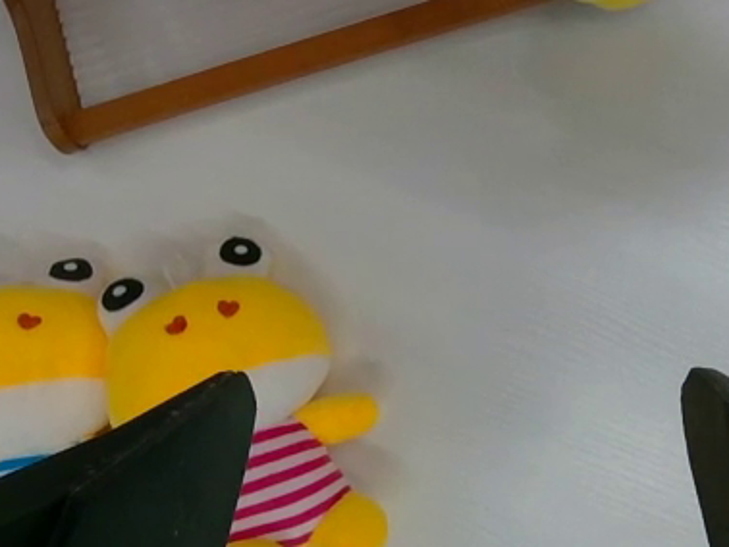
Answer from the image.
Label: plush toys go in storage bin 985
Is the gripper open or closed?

The gripper is open.

How far away does the pink-striped shirt near (288, 482) sit from the point where this was shot? A rough figure will do.

40 cm

Say the depth of point (251, 303). A rough figure will do.

41 cm

I'd like the distance from the camera to the white tabletop near (604, 272). A rough figure will do.

45 cm

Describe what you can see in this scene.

Two yellow and white plush toys with big bulging eyes lie side by side on a white surface, one in pink stripes and the other partly cut off at the left. A brown wooden-framed object is at the top, and dark gripper fingers show at the lower left and right edges.

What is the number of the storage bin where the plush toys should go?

The plush toys should go in storage bin 985.

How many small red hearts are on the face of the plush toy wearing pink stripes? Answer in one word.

Two

